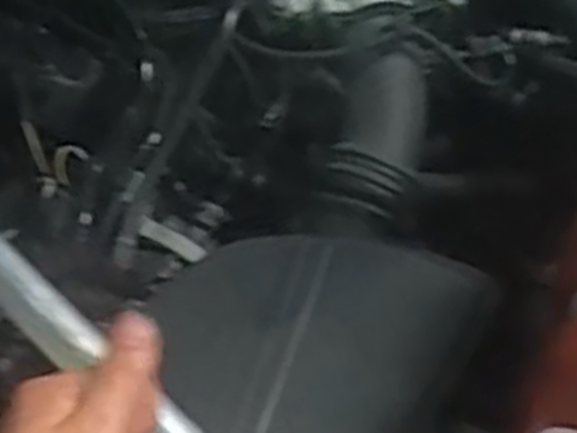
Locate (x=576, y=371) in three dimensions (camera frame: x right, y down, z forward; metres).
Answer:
(0.123, 0.066, 0.440)

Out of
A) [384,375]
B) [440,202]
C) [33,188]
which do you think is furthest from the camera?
[440,202]

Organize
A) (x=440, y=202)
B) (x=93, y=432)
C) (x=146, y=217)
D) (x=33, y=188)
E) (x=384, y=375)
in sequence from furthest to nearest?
(x=440, y=202) > (x=146, y=217) > (x=33, y=188) > (x=384, y=375) > (x=93, y=432)

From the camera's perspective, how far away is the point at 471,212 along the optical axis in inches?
36.83

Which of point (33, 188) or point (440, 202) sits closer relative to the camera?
point (33, 188)

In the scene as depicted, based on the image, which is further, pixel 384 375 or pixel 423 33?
pixel 423 33

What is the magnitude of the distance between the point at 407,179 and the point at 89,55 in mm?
239

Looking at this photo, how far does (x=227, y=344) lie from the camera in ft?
2.111

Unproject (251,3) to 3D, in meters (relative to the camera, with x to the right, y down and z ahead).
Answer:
(-0.026, -0.152, 0.773)

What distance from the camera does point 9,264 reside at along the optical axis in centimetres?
58.1

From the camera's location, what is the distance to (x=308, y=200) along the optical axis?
0.748 m

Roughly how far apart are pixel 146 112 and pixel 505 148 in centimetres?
40.3

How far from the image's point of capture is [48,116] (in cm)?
73.7

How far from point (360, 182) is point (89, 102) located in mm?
196

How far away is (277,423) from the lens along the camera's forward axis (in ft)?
1.982

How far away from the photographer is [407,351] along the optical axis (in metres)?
0.636

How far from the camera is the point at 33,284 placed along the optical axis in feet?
1.929

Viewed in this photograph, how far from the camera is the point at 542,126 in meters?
0.990

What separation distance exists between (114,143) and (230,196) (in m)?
0.106

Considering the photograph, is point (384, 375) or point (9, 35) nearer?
point (384, 375)

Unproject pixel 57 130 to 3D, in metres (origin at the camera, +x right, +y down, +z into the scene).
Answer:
(-0.156, -0.058, 0.736)

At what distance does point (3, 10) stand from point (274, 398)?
0.352m

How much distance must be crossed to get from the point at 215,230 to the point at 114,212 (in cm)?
9.5
